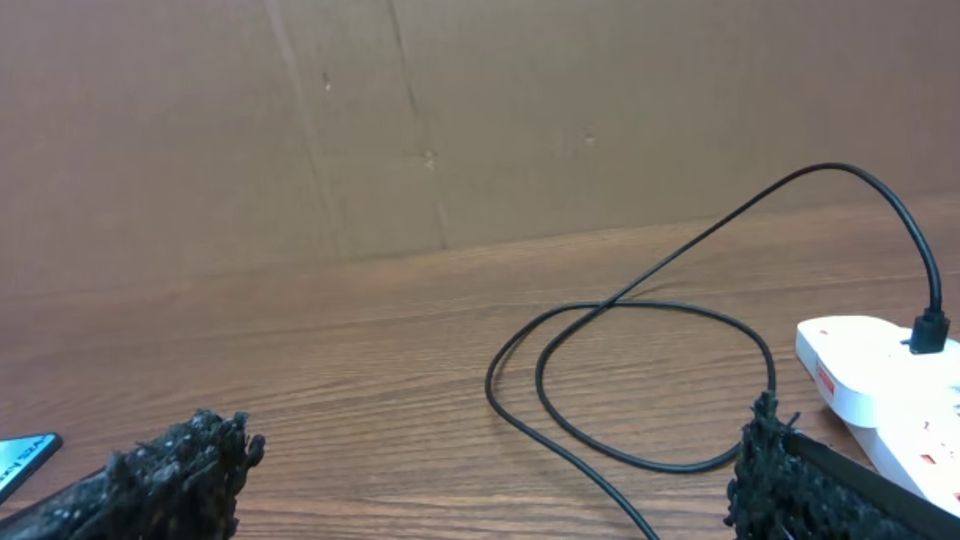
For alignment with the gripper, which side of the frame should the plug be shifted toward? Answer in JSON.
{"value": "left"}
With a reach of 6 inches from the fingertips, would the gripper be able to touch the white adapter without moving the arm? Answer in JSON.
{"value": false}
